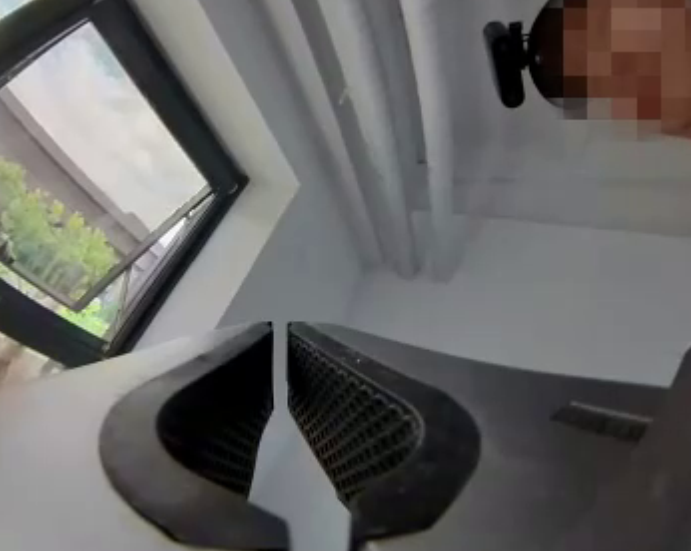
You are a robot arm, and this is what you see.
Q: From the camera's point of view, which is nearer: the spot at x=100, y=52 or the spot at x=490, y=128?
A: The spot at x=100, y=52.
Q: how far away is the spot at x=86, y=230 from the camera in this shot
A: Around 773 mm.
Q: Is the spot at x=274, y=184 more remote from the camera than the spot at x=258, y=264? True or false?
A: True.
Q: How much greater is the camera distance to the spot at x=418, y=310 than to the spot at x=234, y=242?
A: Around 734 mm.
Q: how far the spot at x=234, y=242 from the spot at x=418, y=310
A: Around 1084 mm.
